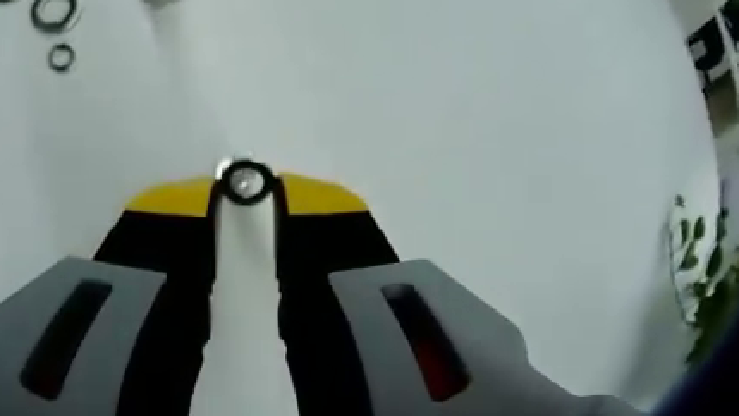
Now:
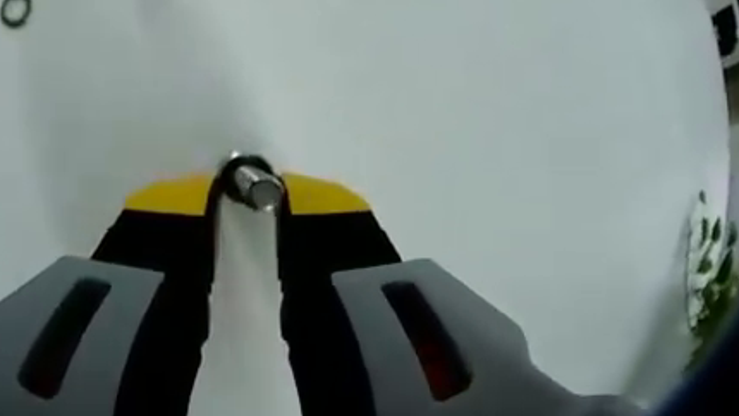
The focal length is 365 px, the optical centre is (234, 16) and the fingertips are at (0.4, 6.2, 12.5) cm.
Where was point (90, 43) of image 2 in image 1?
[123, 86]
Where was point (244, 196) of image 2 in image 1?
[242, 197]
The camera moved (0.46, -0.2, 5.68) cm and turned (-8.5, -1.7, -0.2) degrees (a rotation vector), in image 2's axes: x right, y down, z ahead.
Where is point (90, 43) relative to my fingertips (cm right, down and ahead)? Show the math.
Match in image 1: (123, 86)
Lens distortion: small
Without the rotation = (123, 86) rotated by (8.5, 1.7, 0.2) degrees = (136, 30)
Shift in x = 136 − 90 = 46 px
Pixels from centre = 136 − 234 = -98 px
Depth = (focal length × move right − pixels from centre × move ahead) ÷ shift = (365 × 0.46 − (-98) × 5.68) ÷ 46 = (167.9 − (-556.64)) ÷ 46 = 724.54 ÷ 46 = 15.8 cm
Right of the camera ≈ -6.6 cm
Down from the camera ≈ 1.2 cm
Offset = (right, down, depth) − fingertips = (-6.6, 1.2, 15.8) − (0.4, 6.2, 12.5) = (-7.0, -5.0, 3.3) cm
Between the fingers? no
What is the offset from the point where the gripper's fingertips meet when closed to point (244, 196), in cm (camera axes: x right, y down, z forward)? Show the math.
Match in image 1: (242, 197)
Lens distortion: large, but it has little effect on this depth
Without the rotation = (242, 197) rotated by (8.5, 1.7, 0.2) degrees = (252, 134)
Shift in y = 134 − 196 = -62 px
Pixels from centre = 134 − 16 = 118 px
Depth = (focal length × move down − pixels from centre × move ahead) ÷ shift = (365 × (-0.2) − 118 × 5.68) ÷ (-62) = (-73 − 670.24) ÷ (-62) = -743.24 ÷ (-62) = 12.0 cm
Right of the camera ≈ 0.3 cm
Down from the camera ≈ 6.5 cm
Offset = (right, down, depth) − fingertips = (0.3, 6.5, 12.0) − (0.4, 6.2, 12.5) = (-0.1, 0.3, -0.5) cm
Between the fingers? yes
